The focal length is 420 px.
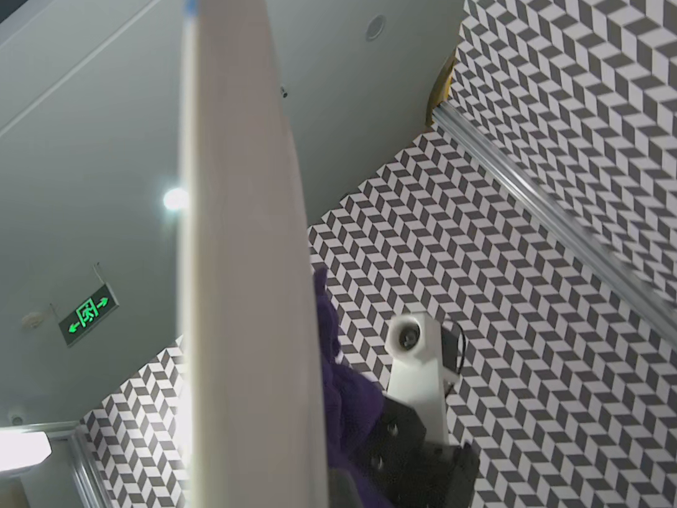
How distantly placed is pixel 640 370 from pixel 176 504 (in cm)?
82.8

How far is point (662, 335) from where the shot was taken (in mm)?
761

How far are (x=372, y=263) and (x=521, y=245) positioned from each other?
0.868ft

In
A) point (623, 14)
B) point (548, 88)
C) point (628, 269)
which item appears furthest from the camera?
point (628, 269)

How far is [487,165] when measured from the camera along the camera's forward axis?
85.2cm

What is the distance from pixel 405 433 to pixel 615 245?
2.152 feet

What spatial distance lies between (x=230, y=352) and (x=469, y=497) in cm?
22.7

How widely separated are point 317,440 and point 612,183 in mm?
719

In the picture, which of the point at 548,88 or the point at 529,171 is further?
the point at 529,171

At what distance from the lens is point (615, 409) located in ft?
2.447

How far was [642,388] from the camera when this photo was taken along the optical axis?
0.751 metres

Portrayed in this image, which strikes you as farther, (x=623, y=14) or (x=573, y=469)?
(x=573, y=469)

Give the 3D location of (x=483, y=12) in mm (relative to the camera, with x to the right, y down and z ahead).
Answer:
(204, -328, 642)

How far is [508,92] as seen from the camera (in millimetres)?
722

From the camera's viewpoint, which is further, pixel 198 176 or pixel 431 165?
pixel 431 165

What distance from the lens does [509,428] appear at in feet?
2.455

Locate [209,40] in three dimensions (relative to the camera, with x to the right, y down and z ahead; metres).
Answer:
(-0.021, -0.033, 0.065)

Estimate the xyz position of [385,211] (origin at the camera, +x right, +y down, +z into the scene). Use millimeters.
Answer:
(87, -79, 861)

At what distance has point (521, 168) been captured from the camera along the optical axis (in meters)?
0.824

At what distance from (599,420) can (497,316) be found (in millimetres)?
200

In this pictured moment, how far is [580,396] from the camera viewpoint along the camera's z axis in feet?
2.476

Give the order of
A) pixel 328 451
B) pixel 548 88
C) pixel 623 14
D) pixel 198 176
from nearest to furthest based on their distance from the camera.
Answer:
pixel 198 176, pixel 328 451, pixel 623 14, pixel 548 88

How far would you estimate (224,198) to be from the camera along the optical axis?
0.212 feet
